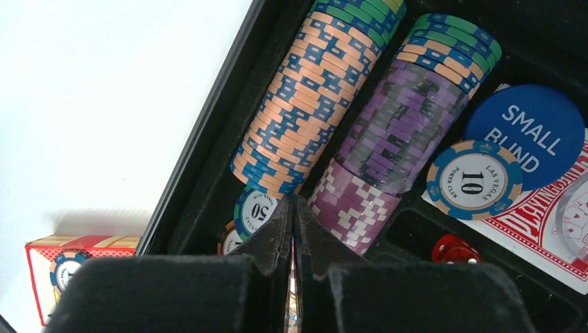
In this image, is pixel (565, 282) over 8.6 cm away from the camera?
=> Yes
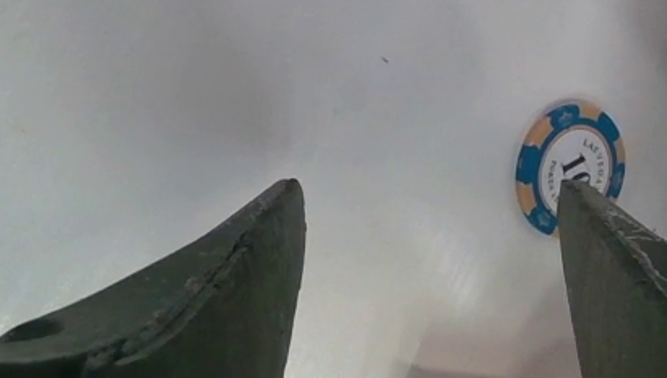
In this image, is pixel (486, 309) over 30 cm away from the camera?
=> No
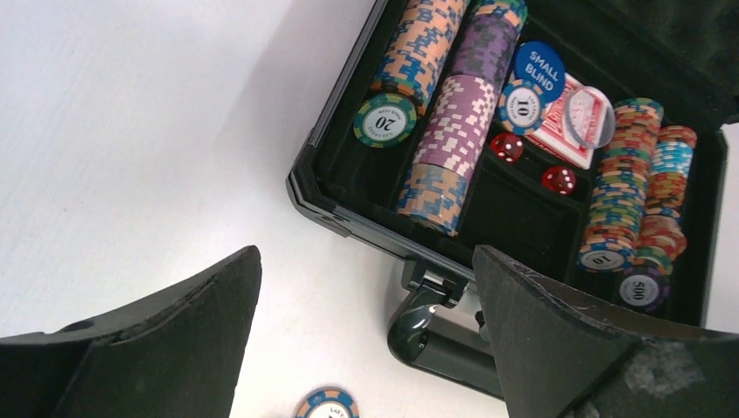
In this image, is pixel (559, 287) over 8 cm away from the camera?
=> Yes
